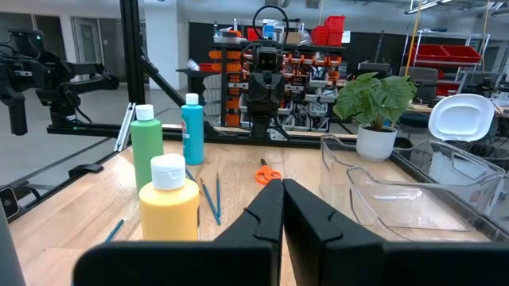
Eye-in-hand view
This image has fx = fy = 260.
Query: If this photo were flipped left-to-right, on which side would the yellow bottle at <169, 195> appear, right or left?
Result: right
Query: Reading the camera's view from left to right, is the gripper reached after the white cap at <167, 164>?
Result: yes
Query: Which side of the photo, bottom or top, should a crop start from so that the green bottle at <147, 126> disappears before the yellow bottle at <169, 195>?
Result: top
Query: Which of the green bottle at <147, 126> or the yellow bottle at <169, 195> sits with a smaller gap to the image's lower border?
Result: the yellow bottle
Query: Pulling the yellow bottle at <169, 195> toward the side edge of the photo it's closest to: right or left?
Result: left
